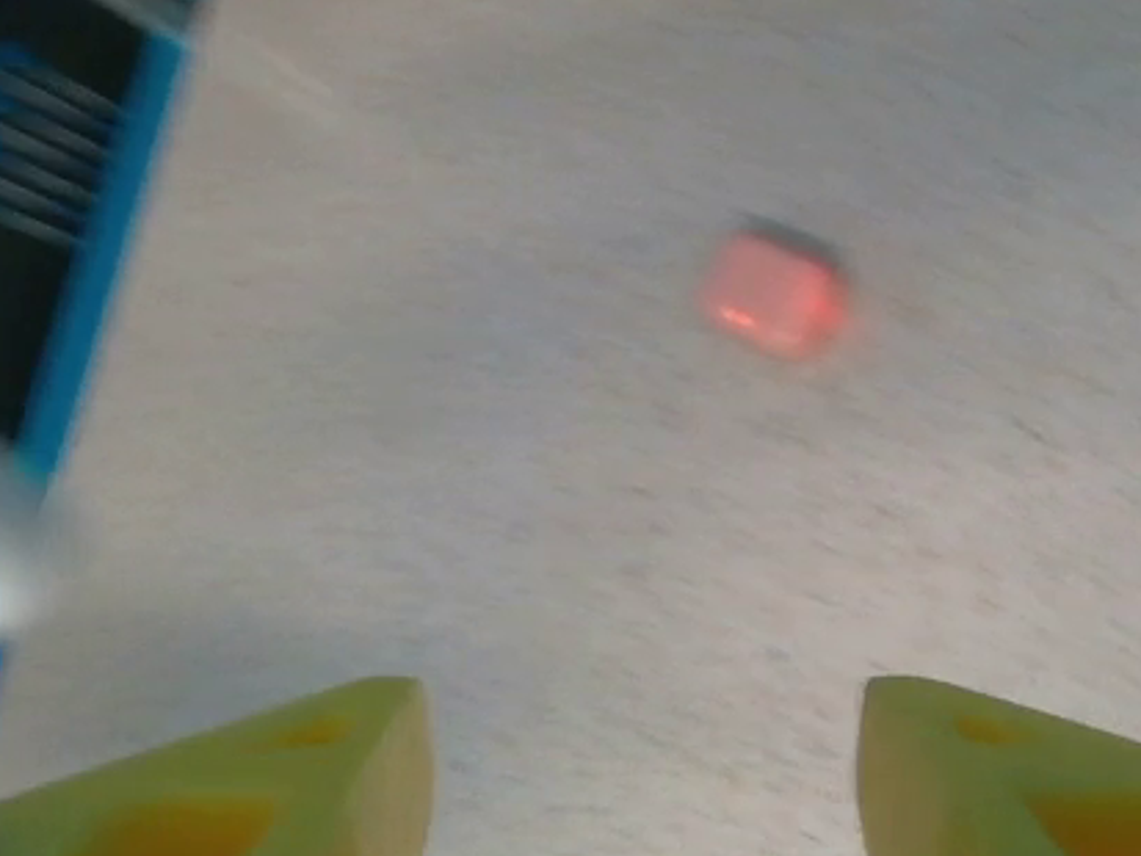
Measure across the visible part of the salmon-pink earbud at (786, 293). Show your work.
Real size ≈ 6.2 cm
Edge pixels: (713, 260), (849, 321)
Size in pixels = √((849 − 713)² + (321 − 260)²) = 149 px
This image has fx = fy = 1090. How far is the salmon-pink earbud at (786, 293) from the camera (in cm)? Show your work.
Depth = focal length × real size / size in pixels = 1090 × 6.2 / 149 = 45.4 cm
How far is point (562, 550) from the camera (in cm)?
47.3
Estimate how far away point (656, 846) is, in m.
0.40
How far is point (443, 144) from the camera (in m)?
0.61
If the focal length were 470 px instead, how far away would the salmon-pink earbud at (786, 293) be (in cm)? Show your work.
Depth = focal length × real size / size in pixels = 470 × 6.2 / 149 = 19.6 cm
